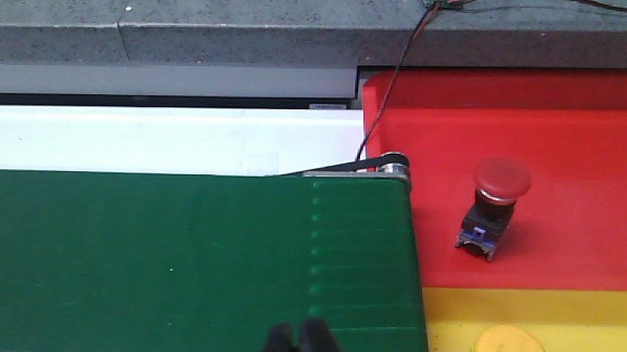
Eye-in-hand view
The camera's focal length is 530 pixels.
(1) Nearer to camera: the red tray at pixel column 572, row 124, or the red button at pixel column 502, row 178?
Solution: red button
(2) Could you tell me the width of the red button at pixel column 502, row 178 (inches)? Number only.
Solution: 1.4
